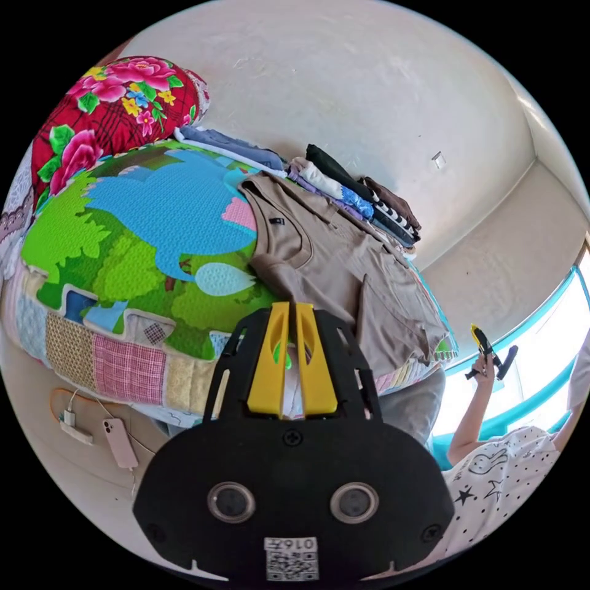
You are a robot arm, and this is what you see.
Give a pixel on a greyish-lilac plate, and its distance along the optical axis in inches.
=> The camera can't see the greyish-lilac plate from here.
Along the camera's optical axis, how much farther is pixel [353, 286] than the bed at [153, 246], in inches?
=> Estimated 8 inches.
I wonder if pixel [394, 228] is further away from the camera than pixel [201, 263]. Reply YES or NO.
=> YES
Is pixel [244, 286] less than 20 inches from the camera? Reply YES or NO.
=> YES
